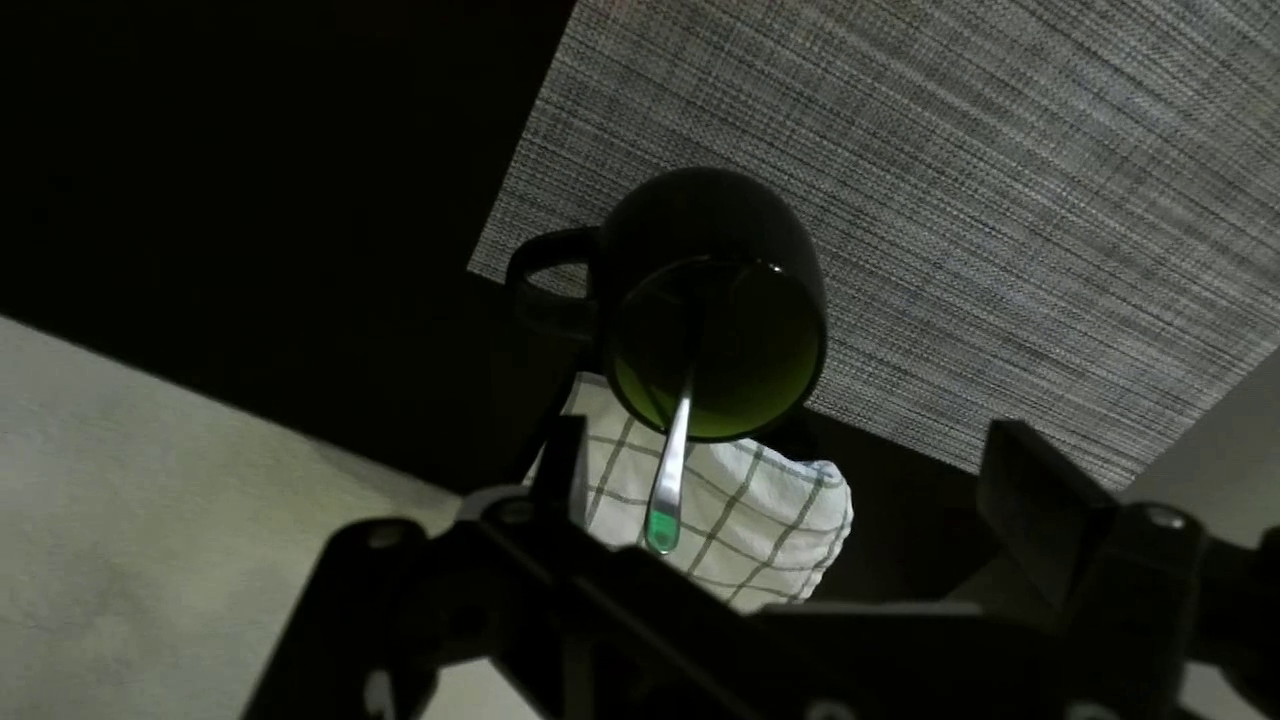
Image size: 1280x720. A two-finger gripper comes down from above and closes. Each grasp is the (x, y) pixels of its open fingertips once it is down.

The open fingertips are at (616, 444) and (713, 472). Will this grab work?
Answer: Yes

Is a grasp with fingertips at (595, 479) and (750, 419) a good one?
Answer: Yes

